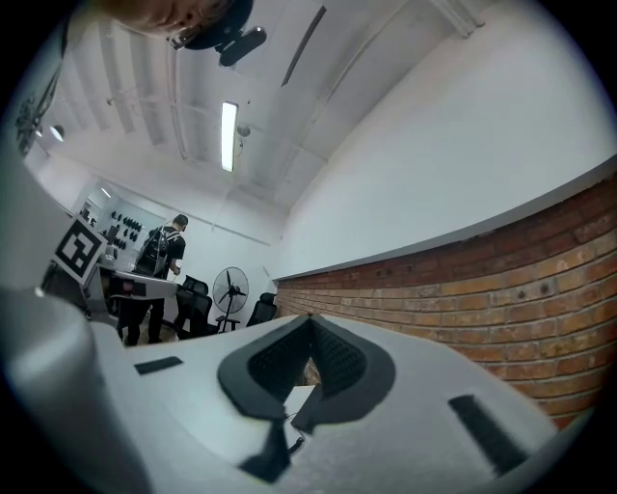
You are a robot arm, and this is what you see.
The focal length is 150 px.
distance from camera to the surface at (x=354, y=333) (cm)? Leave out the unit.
8.3

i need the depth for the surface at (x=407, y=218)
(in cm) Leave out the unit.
56.4

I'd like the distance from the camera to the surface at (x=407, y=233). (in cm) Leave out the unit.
54.5

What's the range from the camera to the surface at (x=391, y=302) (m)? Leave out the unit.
0.637

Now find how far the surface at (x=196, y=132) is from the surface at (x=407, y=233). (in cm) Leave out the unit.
353.2

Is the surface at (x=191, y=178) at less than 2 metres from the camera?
No.

